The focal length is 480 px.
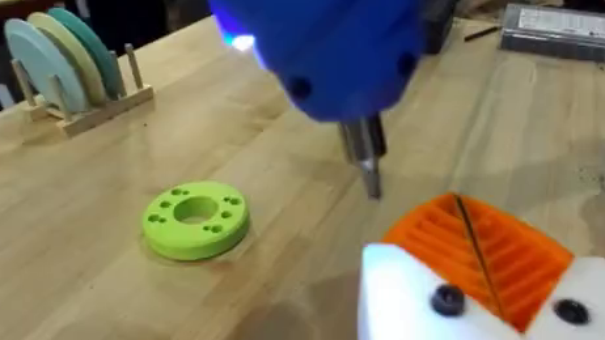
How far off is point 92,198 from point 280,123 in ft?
0.738

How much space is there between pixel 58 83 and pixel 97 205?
0.558 feet

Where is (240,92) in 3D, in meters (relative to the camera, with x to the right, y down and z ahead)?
(-0.083, -0.106, 0.662)

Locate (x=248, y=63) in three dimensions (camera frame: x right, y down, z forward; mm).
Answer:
(-82, -164, 750)

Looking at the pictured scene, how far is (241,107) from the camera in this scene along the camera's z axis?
625 mm

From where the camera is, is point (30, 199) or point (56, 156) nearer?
point (30, 199)

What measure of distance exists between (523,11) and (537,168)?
0.495 meters

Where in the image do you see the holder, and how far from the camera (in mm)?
(109, 113), 602 mm

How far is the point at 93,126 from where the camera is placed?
59.2 cm

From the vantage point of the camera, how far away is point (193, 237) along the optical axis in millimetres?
393

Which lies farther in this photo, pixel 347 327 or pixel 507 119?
pixel 507 119

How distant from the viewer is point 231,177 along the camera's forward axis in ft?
1.634

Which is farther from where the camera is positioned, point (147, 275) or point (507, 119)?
point (507, 119)

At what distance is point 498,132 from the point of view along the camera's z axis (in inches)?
22.17

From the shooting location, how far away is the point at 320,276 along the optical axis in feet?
1.250

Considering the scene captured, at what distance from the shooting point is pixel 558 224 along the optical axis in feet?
1.391

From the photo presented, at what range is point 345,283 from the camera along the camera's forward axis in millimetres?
375

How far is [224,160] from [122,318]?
0.693 ft
